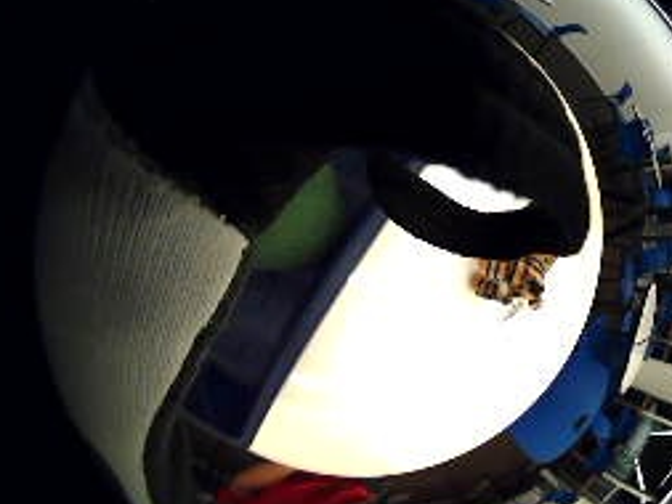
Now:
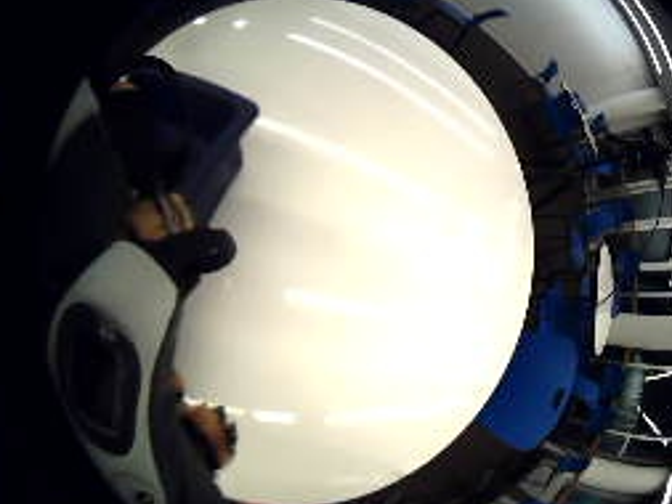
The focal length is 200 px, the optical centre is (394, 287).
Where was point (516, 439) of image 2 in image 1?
[534, 453]
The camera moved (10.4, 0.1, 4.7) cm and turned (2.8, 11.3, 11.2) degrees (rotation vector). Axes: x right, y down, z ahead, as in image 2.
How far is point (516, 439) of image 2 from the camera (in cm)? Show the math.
Same point in image 1: (534, 453)
Lens distortion: too large to triangulate
Depth by eye ≈ 50.2 cm
